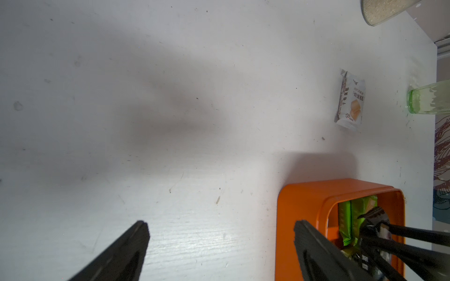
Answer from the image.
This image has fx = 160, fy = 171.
Q: Seen in this image, does the gripper lie left or right of the white packet @ <349, 116>?
A: Left.
Q: Direction in the image for moving the green packet @ <344, 207> to the white packet @ <349, 116>? Answer up or down.
A: Up.
Q: Hey, are your fingertips off to the left of the green packet @ <344, 207>? Return a boolean.
A: True
Q: i'm wondering: would 10 centimeters forward take the fingertips past the white packet @ <349, 116>? Return a boolean.
A: False
